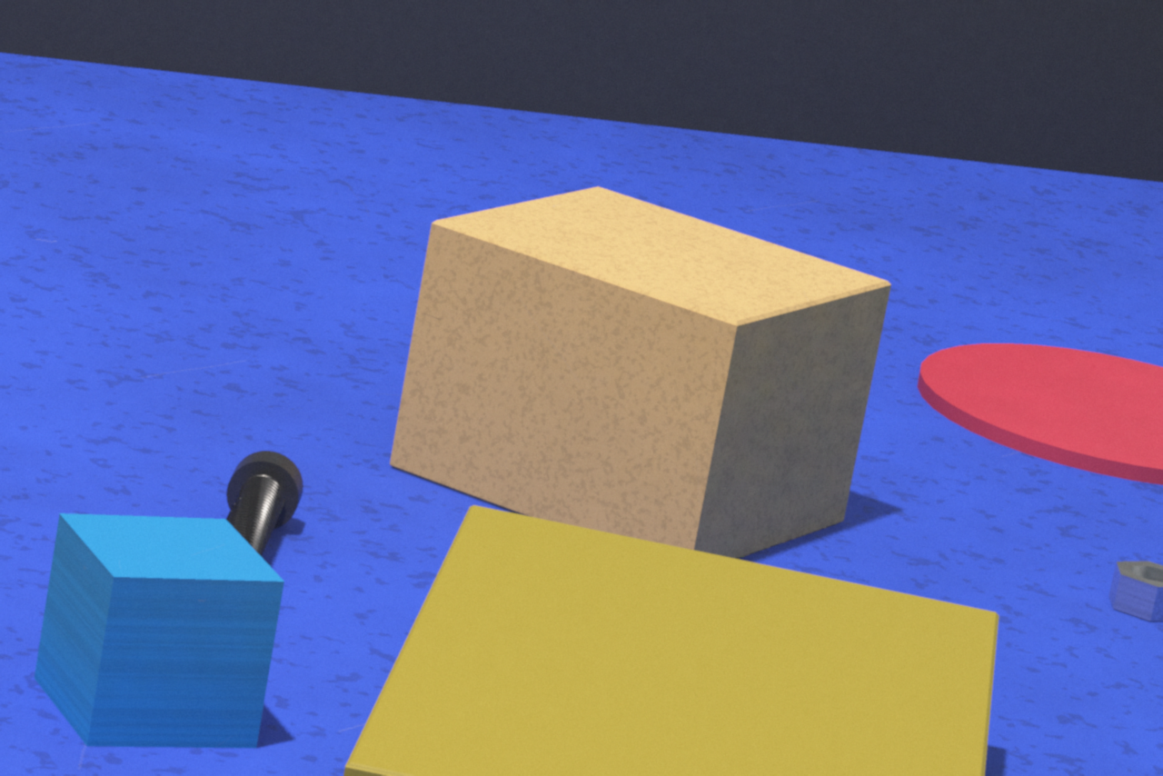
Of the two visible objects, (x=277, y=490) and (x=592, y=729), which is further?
(x=277, y=490)

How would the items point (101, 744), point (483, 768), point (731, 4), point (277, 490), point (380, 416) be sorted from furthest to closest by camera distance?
point (731, 4) → point (380, 416) → point (277, 490) → point (101, 744) → point (483, 768)

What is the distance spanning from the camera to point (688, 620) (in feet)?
2.958

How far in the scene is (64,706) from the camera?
34.72 inches

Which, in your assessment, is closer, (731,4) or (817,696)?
(817,696)

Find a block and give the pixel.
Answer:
(158, 631)

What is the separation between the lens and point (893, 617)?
925 millimetres

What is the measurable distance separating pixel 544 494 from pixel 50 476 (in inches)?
4.32

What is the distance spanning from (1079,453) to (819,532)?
11.3 cm

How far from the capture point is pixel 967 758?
85.5cm

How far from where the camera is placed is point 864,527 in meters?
1.086

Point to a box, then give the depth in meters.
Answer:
(638, 373), 1.026 meters

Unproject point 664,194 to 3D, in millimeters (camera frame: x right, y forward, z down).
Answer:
(24, 1364, -56)

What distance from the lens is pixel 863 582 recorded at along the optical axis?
104.7 cm

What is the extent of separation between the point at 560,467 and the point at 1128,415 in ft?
0.719

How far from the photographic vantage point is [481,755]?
81.2 centimetres

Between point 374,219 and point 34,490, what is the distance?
286mm

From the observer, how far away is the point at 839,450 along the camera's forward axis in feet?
3.517

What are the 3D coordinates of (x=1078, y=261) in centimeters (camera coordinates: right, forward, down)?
(14.5, 137.5, -3.7)
